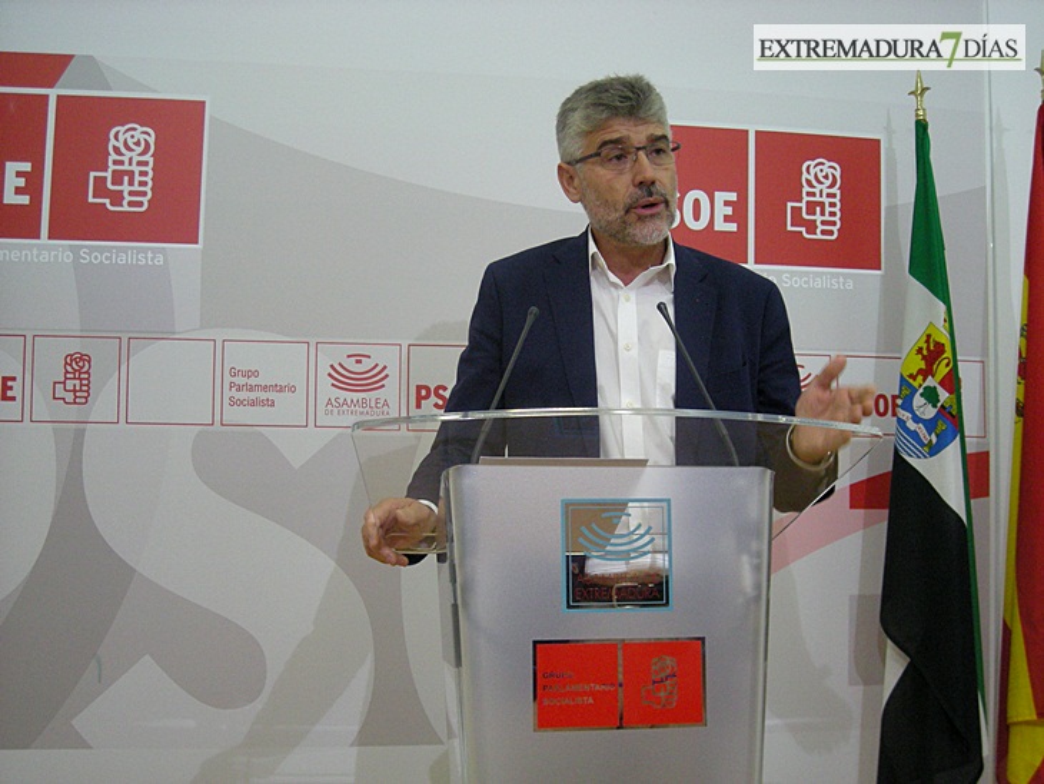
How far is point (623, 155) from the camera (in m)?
1.943
